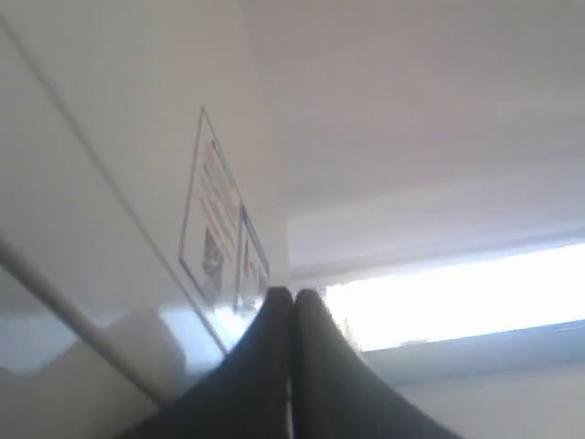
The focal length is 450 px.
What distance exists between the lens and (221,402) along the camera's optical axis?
6.6 cm

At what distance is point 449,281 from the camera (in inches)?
37.89

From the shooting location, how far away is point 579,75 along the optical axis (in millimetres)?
538

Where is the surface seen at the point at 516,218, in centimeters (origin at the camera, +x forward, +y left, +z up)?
(69.3, -34.4, -2.7)

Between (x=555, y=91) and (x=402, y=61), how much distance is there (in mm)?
202

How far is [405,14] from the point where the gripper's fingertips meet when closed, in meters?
0.430

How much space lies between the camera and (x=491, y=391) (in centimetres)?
99.7

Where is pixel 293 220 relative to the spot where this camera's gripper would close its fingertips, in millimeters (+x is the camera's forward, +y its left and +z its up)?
(529, -4, 3)

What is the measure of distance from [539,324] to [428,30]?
0.864 metres

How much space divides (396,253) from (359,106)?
11.09 inches

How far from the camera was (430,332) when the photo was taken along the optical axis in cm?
105.8

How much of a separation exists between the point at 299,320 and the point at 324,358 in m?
0.015

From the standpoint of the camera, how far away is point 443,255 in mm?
729

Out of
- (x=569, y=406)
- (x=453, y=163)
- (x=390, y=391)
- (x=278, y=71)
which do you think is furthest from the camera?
(x=569, y=406)

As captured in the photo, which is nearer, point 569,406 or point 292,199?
point 292,199

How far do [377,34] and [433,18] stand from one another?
0.059m

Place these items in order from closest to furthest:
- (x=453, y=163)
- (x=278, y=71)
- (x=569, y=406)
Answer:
(x=278, y=71)
(x=453, y=163)
(x=569, y=406)

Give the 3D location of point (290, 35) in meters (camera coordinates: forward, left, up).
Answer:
(0.471, 0.001, 0.172)

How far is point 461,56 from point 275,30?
0.690ft

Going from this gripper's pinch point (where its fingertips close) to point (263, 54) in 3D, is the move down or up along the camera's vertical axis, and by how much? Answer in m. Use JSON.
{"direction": "up", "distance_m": 0.188}

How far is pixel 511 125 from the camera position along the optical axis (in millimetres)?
577

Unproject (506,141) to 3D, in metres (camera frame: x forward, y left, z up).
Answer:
(0.594, -0.282, 0.078)

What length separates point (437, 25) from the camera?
47.9 centimetres

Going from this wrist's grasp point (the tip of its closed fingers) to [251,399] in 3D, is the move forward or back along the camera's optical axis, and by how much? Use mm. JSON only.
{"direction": "back", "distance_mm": 52}

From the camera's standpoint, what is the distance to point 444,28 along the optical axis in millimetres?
483

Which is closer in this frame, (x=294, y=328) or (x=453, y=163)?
(x=294, y=328)

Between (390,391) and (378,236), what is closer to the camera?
(390,391)
